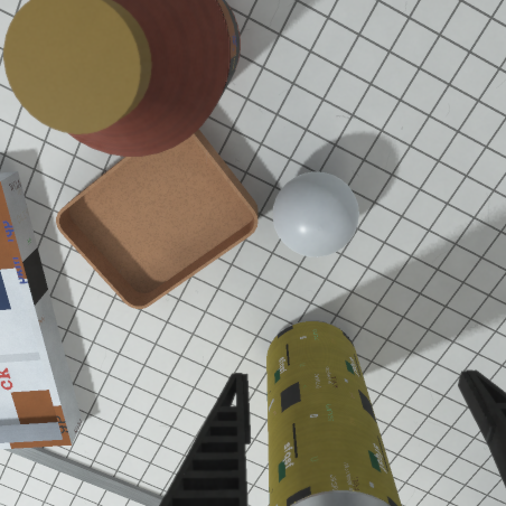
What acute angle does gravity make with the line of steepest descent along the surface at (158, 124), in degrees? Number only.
29
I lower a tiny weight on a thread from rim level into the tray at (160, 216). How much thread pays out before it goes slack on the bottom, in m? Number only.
0.016
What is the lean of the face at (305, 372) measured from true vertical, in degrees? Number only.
0
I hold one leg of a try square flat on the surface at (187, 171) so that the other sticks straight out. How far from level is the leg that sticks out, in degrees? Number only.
90
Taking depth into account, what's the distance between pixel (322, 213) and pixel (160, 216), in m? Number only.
0.094
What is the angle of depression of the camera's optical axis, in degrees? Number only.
68
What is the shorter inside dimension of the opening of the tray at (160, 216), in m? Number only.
0.067
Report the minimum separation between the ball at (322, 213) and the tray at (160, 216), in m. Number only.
0.008
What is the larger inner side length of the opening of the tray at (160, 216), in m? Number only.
0.086
